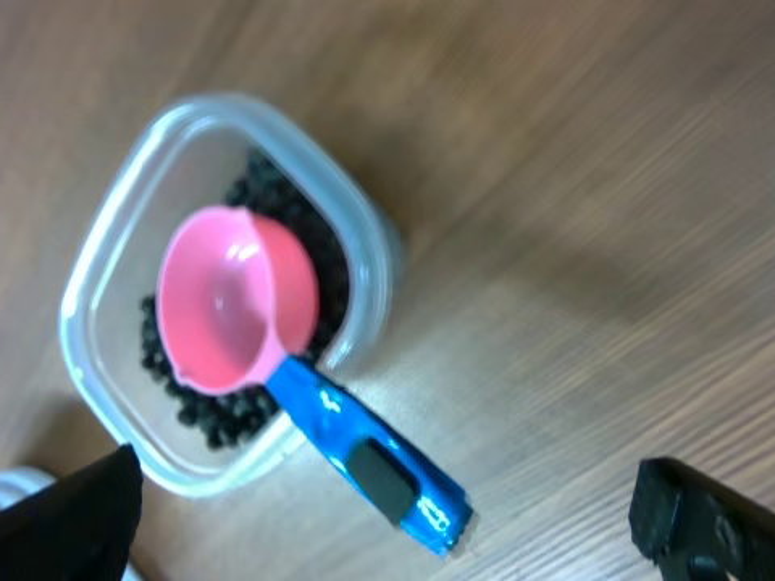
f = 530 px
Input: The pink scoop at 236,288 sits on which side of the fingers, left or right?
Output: Left.
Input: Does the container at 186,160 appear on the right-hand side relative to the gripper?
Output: No.
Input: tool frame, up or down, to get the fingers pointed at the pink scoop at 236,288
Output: Down.
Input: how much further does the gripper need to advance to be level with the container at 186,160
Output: 13.5 centimetres.
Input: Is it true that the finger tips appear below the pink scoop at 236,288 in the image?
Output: Yes.
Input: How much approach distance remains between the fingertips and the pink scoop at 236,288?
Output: 13.5 centimetres.
